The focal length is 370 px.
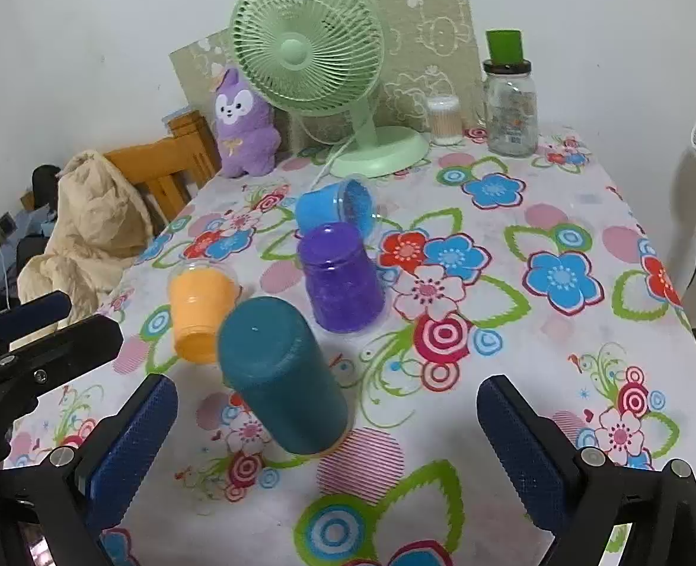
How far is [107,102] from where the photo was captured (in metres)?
0.68

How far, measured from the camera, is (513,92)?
421mm

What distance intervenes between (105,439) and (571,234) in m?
0.41

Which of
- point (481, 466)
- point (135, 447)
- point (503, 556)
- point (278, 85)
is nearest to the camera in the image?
point (135, 447)

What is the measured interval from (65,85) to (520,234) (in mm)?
1088

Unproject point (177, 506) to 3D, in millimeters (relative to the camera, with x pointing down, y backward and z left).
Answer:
(173, -220, 128)

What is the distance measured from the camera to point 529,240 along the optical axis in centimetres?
34.7

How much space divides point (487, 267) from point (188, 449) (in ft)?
1.03

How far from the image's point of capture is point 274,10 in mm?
352

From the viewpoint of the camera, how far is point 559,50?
0.46 m

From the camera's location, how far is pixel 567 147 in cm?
47.8

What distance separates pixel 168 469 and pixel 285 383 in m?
0.17

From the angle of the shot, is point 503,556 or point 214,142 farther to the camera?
point 214,142

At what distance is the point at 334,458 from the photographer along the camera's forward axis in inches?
9.19

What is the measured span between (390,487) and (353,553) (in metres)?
0.05

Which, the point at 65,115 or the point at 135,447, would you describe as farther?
the point at 65,115

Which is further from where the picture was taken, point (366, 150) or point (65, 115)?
point (65, 115)

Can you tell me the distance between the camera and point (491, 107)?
455mm

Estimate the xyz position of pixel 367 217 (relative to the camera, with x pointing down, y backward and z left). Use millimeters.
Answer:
(-77, -425, -24)

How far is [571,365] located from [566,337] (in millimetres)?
27

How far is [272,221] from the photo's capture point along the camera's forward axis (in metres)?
0.50

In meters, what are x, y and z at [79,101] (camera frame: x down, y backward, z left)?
(-0.481, -0.681, 0.703)

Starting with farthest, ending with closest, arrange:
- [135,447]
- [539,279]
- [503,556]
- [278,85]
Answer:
[278,85], [539,279], [503,556], [135,447]
